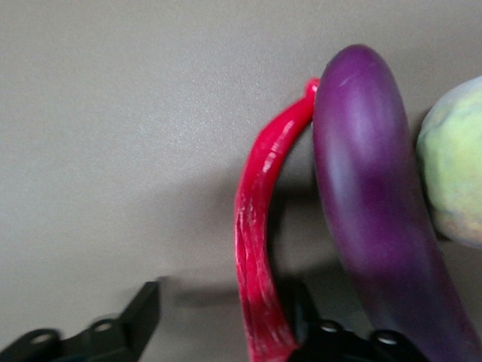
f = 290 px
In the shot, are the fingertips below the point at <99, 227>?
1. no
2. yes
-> 2.
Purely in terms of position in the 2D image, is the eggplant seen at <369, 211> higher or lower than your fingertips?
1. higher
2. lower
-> 1.
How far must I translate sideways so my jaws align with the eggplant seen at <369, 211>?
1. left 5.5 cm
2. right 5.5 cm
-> 2.
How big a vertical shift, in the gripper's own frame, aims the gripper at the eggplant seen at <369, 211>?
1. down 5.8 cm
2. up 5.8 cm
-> 2.
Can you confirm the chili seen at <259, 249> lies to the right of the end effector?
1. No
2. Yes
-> 2.
